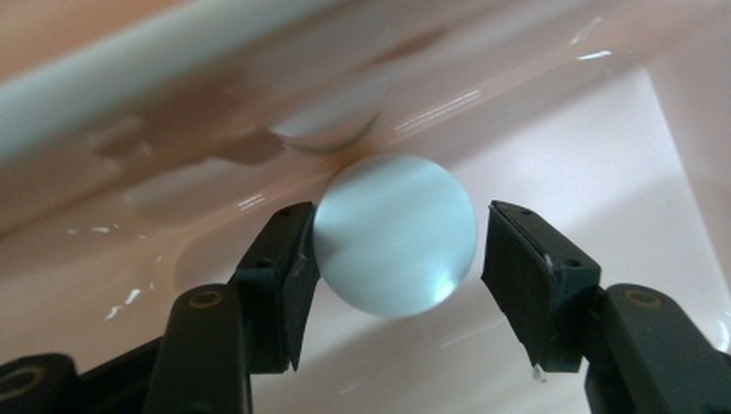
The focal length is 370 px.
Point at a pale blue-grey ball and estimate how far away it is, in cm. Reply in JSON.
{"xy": [395, 235], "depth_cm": 8.9}
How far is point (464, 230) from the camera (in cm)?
8.9
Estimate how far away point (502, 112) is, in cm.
14.5
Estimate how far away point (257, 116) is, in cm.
13.2
